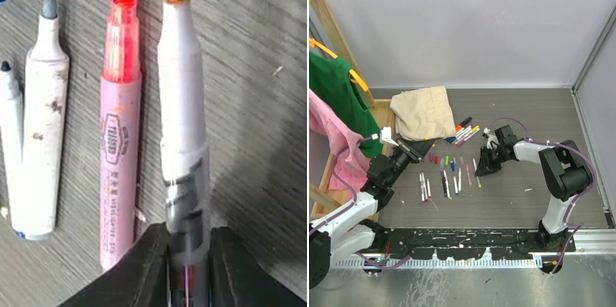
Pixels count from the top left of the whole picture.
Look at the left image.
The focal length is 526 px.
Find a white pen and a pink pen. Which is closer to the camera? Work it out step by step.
White pen: pixel (184, 103), depth ≈ 10.2 cm
Pink pen: pixel (121, 134), depth ≈ 14.7 cm
Compare the depths: 10.2 < 14.7
Closer: white pen
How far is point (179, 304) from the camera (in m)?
0.128
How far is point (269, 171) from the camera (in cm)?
12.9
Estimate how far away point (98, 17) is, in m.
0.146
